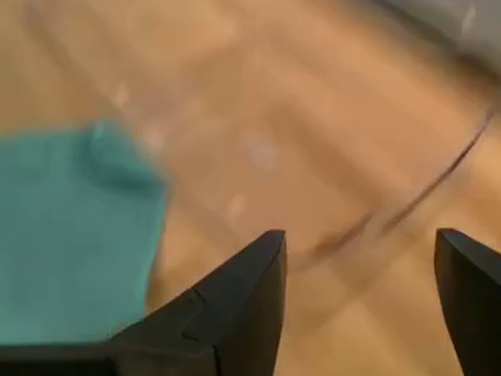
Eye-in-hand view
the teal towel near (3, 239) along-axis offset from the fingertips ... 155 millimeters
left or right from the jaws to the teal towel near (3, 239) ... left
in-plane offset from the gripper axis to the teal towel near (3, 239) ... left 206 millimeters / down 85 millimeters
